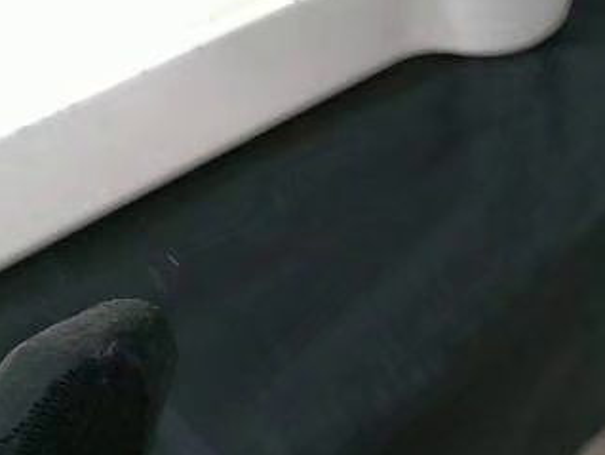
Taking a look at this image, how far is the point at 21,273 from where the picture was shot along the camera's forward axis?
0.212 meters

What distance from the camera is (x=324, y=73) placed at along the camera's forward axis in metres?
0.239

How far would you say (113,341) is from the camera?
8.6 centimetres

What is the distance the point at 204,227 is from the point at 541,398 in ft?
0.354

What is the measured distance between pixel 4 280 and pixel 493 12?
0.531 ft

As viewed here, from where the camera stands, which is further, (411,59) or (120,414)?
(411,59)

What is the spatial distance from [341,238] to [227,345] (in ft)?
0.141

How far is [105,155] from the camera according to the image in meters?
0.219

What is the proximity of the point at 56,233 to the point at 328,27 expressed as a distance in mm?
97

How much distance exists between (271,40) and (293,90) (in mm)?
19

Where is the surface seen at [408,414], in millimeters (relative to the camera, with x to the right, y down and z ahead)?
(27, 47, 192)

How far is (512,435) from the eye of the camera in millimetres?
220

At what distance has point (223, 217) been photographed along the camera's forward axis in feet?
0.720

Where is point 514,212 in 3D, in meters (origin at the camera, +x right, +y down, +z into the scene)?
(0.060, -0.004, 0.214)

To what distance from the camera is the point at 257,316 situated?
19.9 cm

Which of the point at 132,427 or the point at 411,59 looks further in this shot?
the point at 411,59

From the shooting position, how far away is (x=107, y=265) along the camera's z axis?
8.36 inches

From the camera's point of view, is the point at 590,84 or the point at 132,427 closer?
the point at 132,427

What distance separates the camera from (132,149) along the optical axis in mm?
222

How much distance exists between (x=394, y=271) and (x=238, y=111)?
0.223 ft

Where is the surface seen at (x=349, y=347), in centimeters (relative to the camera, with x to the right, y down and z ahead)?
(1.2, 3.0, 19.4)
